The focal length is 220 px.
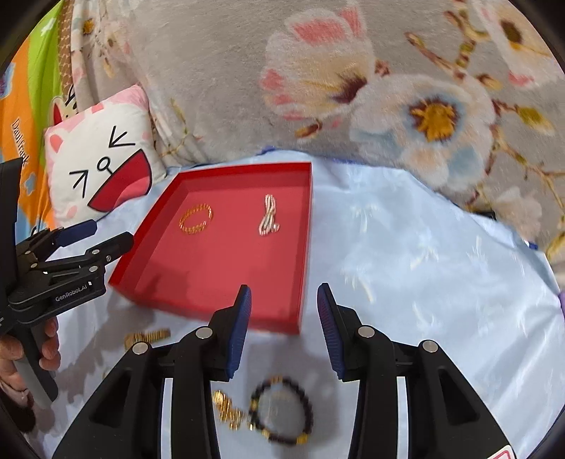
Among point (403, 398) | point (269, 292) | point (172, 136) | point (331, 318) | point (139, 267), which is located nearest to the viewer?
point (331, 318)

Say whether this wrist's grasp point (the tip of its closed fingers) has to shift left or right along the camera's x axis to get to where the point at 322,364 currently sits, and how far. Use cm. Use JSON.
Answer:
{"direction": "right", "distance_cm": 3.6}

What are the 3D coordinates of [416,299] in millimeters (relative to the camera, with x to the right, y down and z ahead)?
(148, 70, 205)

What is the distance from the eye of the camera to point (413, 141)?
24.5 cm

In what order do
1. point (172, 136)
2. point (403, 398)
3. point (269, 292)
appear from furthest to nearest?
point (172, 136), point (269, 292), point (403, 398)

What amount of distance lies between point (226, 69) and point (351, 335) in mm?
392

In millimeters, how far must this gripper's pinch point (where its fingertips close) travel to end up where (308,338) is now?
101

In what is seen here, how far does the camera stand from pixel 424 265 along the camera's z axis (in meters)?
0.222

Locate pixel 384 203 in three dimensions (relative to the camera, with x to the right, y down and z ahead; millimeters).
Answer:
(140, -47, 280)

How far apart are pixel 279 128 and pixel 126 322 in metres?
0.383

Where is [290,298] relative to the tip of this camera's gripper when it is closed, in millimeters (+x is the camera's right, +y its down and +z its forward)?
(6, 30, 103)

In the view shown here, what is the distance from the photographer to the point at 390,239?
0.250m

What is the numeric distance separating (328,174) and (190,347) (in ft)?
1.052

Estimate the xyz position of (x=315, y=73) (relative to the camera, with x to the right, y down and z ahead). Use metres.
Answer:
(0.043, -0.223, 0.233)

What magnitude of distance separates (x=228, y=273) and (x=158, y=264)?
11.8 centimetres

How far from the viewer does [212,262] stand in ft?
0.910

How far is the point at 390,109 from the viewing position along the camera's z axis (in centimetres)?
23.0

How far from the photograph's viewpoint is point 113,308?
0.233 meters

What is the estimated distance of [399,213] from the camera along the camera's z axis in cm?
26.3

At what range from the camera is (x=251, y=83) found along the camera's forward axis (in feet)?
0.934

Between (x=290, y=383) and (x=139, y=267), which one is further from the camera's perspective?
(x=139, y=267)

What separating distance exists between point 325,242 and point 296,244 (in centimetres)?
3.7

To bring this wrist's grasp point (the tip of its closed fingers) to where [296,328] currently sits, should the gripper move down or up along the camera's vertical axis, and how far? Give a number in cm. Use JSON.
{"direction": "down", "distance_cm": 4.6}

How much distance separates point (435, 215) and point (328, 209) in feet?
0.516

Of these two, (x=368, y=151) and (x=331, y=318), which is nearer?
(x=331, y=318)

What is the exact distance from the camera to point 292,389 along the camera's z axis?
16.5 centimetres

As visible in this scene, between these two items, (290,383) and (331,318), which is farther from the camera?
(290,383)
